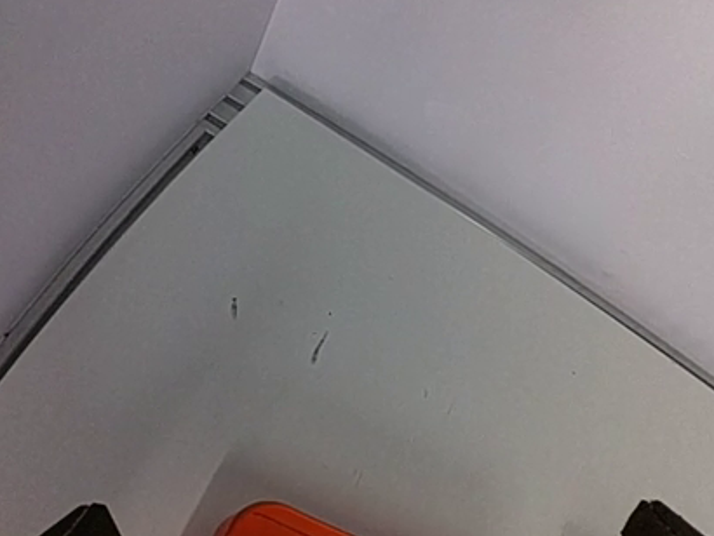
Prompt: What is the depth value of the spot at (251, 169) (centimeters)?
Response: I'd say 45.0 centimeters.

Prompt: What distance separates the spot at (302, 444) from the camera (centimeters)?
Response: Roughly 35.7 centimeters.

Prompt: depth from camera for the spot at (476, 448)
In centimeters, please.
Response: Close to 40.2 centimeters.

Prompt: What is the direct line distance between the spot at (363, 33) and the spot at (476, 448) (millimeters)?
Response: That's roughly 330 millimeters.

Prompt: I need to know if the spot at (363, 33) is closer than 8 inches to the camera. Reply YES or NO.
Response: NO.

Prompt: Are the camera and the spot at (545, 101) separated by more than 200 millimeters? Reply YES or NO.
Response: YES.

